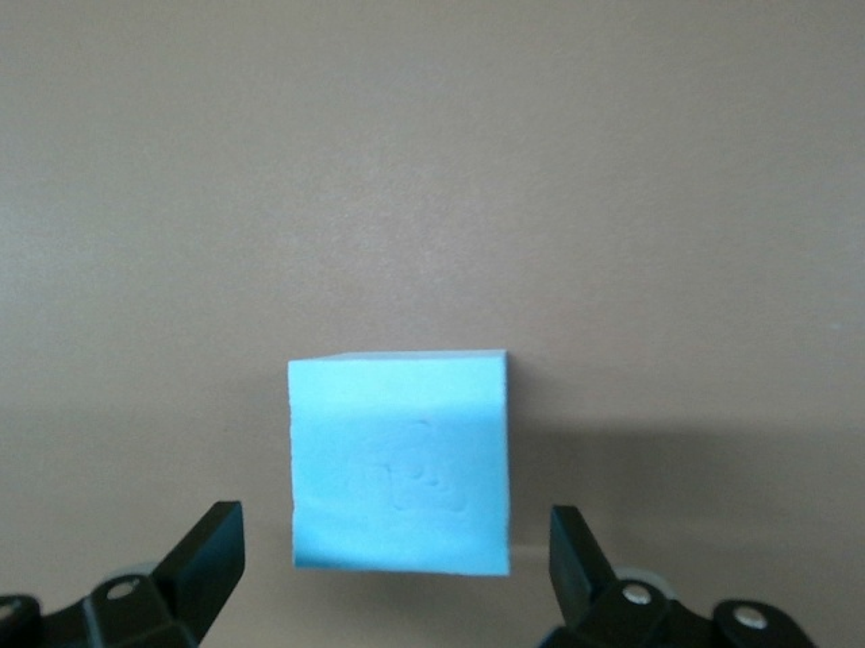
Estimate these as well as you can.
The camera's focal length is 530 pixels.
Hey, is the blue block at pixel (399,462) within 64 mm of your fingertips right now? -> Yep
